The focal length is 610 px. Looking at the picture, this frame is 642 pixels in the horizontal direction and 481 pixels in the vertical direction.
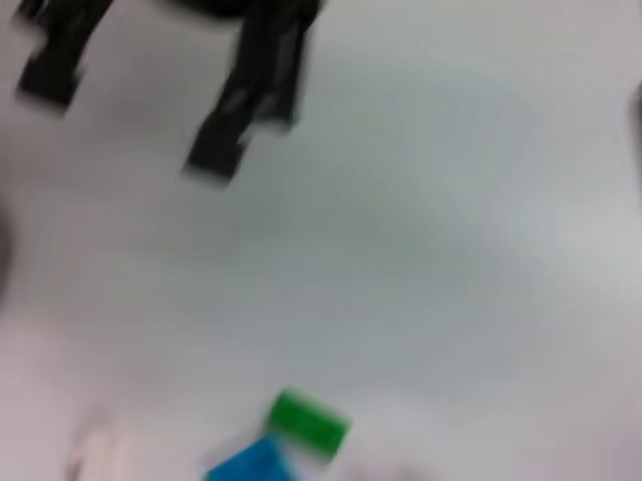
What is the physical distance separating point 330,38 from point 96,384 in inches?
9.25

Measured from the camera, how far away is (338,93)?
347 mm

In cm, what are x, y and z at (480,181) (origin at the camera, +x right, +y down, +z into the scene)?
(8.9, -3.4, 32.9)

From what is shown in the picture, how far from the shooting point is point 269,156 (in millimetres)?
321

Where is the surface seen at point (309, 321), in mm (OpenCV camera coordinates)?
(-2, 35, 281)

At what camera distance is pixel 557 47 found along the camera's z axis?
1.260ft

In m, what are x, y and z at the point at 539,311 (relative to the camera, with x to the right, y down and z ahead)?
(0.108, 0.032, 0.297)

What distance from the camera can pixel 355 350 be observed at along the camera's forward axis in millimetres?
277

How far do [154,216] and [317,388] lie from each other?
0.113 meters

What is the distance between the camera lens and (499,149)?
0.341 m

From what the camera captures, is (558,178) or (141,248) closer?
(141,248)

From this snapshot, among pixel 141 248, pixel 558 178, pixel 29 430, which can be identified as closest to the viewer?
pixel 29 430

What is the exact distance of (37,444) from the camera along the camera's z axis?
24.4 centimetres

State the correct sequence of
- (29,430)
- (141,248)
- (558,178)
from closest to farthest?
(29,430) → (141,248) → (558,178)

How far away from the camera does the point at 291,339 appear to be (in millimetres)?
276

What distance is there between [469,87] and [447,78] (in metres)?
0.014

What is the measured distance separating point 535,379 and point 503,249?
0.219ft

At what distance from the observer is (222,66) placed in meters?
0.347

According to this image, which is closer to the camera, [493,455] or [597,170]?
[493,455]

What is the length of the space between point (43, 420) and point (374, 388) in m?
0.137

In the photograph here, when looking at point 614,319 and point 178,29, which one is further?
point 178,29

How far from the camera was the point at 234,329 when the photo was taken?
27.5cm

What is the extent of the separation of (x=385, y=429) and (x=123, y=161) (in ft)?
0.594
